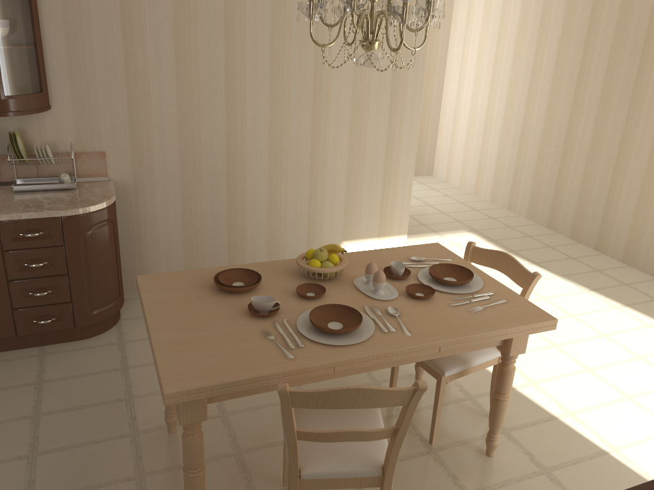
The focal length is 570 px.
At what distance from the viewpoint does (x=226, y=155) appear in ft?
12.9

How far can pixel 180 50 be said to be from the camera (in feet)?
11.7

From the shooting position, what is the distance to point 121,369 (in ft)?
10.4

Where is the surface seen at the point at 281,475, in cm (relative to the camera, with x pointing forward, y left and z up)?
(248, 20, -101)

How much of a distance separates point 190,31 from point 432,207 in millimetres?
3545

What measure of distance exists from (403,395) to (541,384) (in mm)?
1796

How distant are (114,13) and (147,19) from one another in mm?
190

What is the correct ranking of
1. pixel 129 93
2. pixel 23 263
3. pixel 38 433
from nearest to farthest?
pixel 38 433 < pixel 23 263 < pixel 129 93

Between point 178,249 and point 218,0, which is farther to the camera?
point 178,249

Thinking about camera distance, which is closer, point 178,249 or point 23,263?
point 23,263

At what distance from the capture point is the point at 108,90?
11.5 ft

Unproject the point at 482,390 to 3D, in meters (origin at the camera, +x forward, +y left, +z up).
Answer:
(3.15, -0.86, -0.81)

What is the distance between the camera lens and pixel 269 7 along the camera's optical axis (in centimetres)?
369

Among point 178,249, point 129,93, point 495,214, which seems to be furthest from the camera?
point 495,214

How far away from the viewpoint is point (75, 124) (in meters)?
3.50

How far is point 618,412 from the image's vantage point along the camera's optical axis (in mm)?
3020

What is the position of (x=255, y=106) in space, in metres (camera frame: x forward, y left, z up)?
(3.89, 0.49, 0.95)

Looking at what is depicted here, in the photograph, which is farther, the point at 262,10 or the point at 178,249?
the point at 178,249

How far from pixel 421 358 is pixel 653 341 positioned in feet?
7.68

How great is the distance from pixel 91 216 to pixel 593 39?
452 cm

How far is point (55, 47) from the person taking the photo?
3314 mm

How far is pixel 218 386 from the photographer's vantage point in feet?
5.89

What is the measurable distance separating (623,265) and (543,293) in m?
1.14
